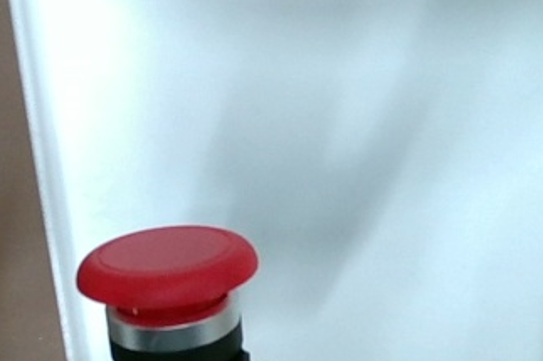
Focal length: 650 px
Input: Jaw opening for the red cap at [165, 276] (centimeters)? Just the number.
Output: 4.0
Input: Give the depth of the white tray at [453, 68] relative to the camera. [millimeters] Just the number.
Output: 276
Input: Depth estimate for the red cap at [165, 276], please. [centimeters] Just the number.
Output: 14.0
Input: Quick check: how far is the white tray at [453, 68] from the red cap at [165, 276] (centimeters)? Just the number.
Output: 19.0
